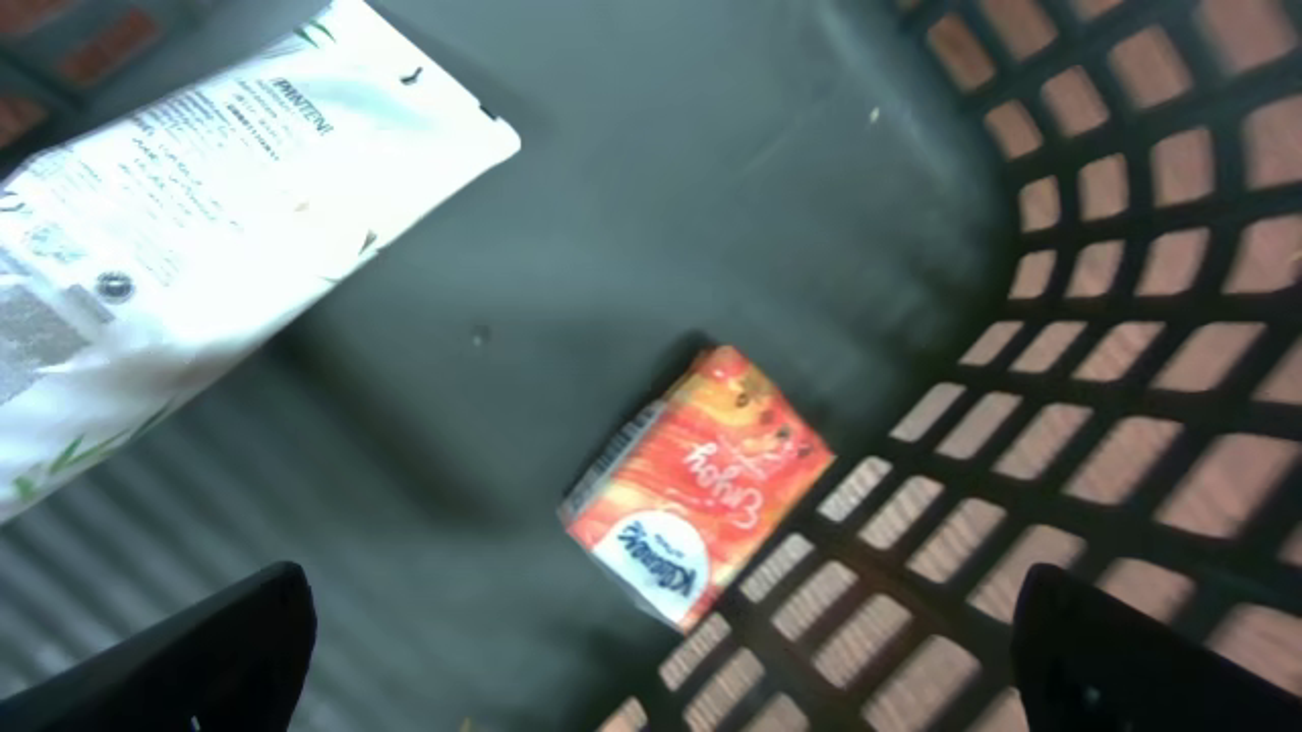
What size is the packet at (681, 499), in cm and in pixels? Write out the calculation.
Physical span ≈ 7.6 cm
Edges: (617, 574), (777, 390)
Apparent span = sqrt((777 - 617)^2 + (574 - 390)^2) = 244 px
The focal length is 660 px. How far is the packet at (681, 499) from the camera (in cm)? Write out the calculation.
Distance = focal length * physical span / apparent span = 660 * 7.6 / 244 = 20.6 cm
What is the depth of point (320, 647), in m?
0.204
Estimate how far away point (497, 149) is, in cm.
18.3
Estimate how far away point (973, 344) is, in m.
0.226
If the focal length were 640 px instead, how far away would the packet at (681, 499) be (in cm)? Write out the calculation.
Distance = focal length * physical span / apparent span = 640 * 7.6 / 244 = 19.9 cm
